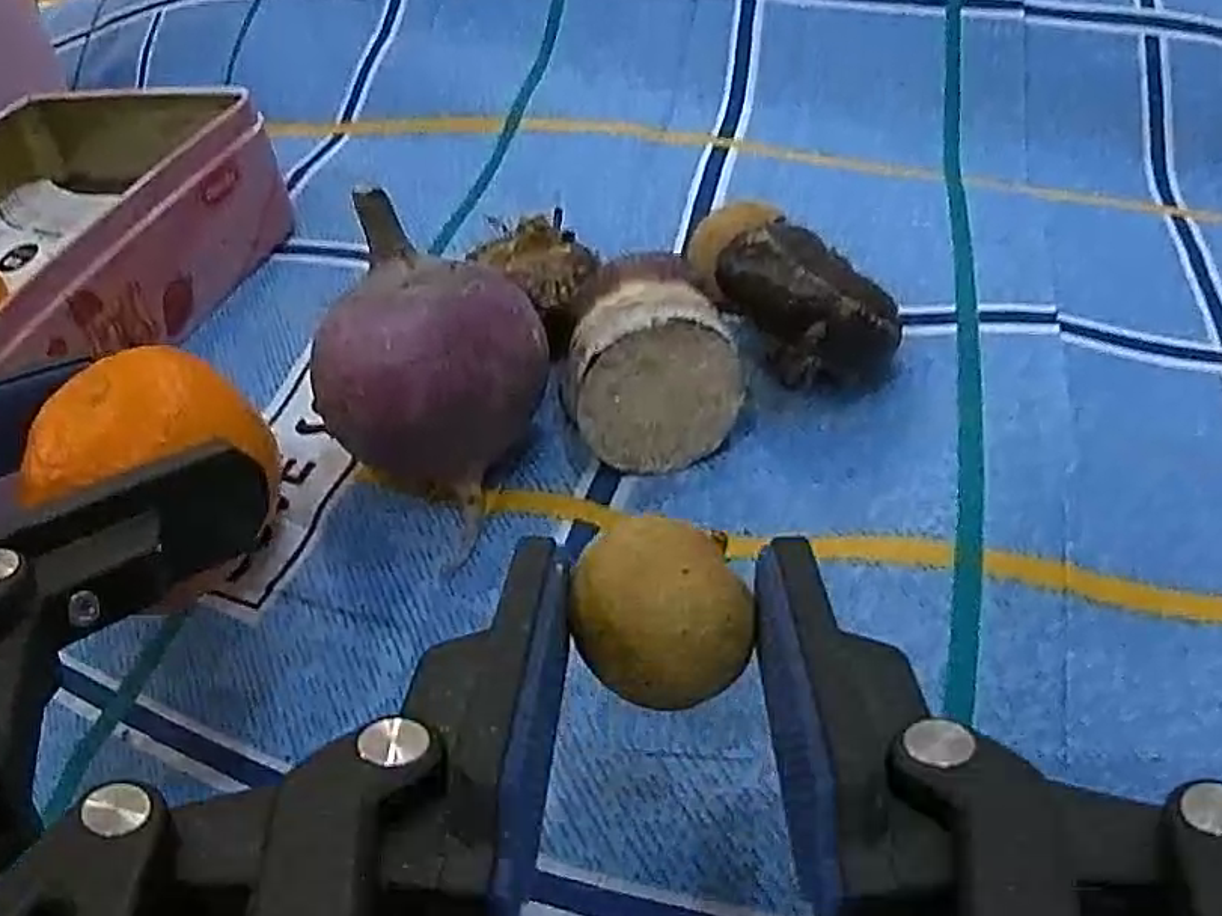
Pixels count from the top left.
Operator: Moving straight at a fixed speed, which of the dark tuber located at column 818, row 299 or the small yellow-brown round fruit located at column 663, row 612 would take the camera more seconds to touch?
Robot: the dark tuber
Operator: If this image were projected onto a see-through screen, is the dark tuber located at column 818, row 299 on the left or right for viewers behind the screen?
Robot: left
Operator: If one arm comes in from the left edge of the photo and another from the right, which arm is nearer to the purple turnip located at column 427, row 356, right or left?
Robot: left
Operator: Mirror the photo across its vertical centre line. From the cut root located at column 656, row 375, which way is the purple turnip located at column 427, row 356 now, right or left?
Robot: right
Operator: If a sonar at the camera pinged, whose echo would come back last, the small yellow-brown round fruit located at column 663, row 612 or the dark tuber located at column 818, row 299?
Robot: the dark tuber
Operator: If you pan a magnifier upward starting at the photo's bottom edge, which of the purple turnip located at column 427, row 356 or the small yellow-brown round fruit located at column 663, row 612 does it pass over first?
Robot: the small yellow-brown round fruit
